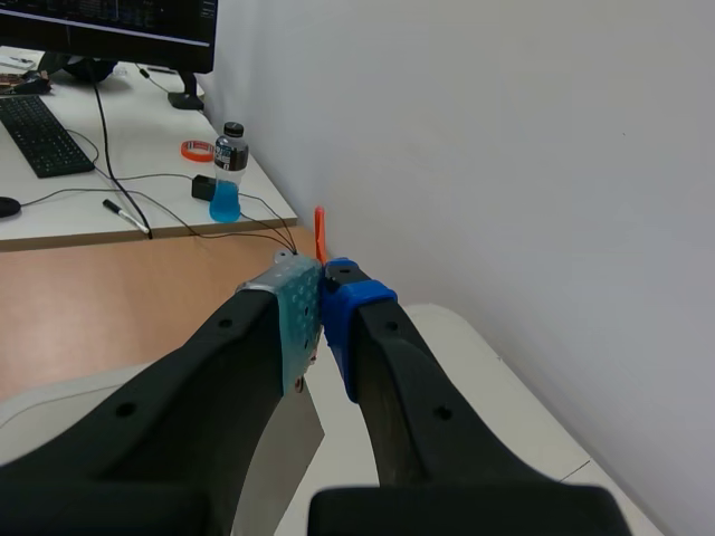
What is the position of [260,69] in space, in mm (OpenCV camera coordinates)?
(-277, -527, 1167)

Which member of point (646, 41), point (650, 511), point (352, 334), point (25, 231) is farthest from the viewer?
point (25, 231)

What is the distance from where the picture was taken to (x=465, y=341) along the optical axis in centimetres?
59.9

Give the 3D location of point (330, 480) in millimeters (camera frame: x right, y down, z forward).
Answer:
(-31, 199, 402)

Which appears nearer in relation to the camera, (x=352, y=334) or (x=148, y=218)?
(x=352, y=334)

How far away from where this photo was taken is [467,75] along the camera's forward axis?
0.64 meters

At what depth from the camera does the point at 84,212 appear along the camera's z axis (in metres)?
0.89

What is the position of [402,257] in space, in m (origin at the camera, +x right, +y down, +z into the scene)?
(0.072, -0.016, 0.821)

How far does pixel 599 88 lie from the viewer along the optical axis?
1.624 ft

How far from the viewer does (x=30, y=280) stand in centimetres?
73.3

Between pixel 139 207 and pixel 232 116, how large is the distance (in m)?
0.55

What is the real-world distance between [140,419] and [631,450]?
2.054ft

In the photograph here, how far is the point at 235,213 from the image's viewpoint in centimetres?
100.9

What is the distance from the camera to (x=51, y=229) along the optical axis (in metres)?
0.82

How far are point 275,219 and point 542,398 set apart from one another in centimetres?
70.7

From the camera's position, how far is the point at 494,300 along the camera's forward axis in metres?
0.67

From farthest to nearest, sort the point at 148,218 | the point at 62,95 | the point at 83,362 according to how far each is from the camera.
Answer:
the point at 62,95, the point at 148,218, the point at 83,362

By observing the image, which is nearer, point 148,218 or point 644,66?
point 644,66

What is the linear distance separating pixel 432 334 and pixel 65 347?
55.0 centimetres

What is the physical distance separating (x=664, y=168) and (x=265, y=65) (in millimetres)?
994

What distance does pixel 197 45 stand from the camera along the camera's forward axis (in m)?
1.19

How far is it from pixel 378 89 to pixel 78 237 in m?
0.64

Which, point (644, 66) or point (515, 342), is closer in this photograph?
point (644, 66)
